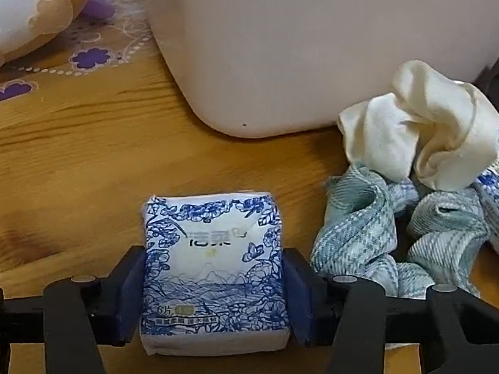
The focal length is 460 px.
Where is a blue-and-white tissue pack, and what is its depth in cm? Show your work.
Position in the image: (214, 283)
Edges: (207, 195), (216, 355)
Size in pixels = √((216 - 207)² + (355 - 195)²) = 160 px
True size ≈ 5.0 cm
Depth = focal length × true size / size in pixels = 460 × 5.0 / 160 = 14.4 cm
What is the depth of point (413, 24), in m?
0.188
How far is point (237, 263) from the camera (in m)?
0.133
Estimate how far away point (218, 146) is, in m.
0.226
